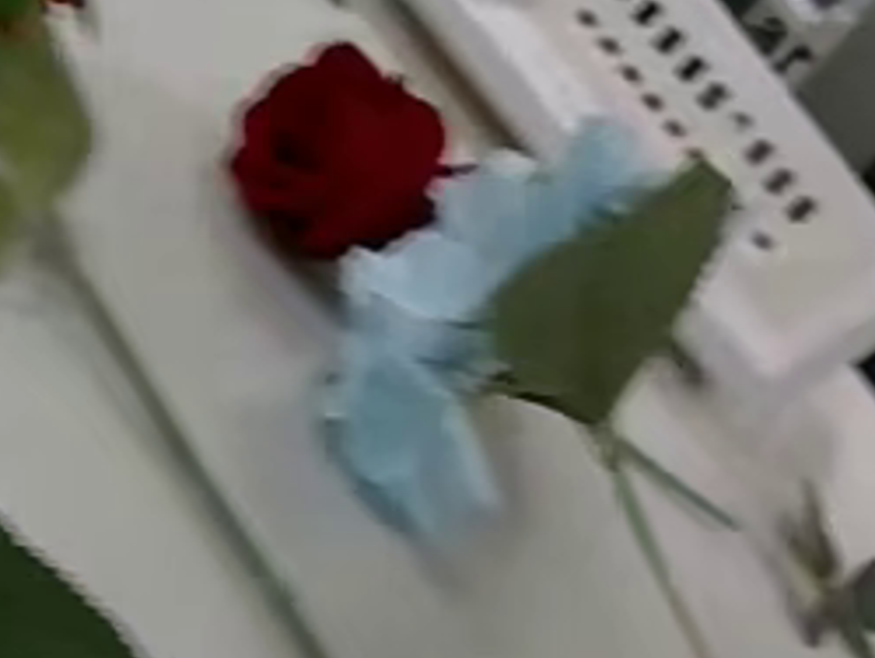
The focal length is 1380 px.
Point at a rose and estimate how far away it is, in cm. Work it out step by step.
Pixel: (334, 152)
Endpoints: (251, 208), (426, 106)
Apparent size = sqrt((426 - 251)**2 + (208 - 106)**2) = 203 px
True size ~ 7.4 cm
Distance = focal length * true size / apparent size = 1380 * 7.4 / 203 = 50.3 cm
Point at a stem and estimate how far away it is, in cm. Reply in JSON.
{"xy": [57, 246], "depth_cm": 39.6}
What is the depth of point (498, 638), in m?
0.46
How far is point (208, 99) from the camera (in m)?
0.53
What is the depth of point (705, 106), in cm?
95.6
